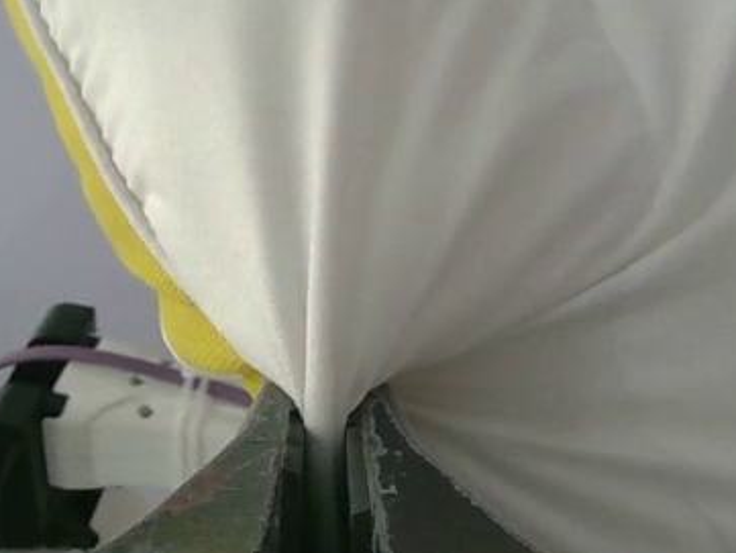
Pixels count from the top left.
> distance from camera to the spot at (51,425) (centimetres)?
40.8 cm
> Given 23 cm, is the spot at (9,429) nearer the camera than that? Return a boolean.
false
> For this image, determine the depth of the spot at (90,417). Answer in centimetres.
41.0 cm
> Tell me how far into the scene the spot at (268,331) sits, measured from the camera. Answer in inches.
5.2 in
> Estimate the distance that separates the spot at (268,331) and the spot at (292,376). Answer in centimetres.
0.9 cm
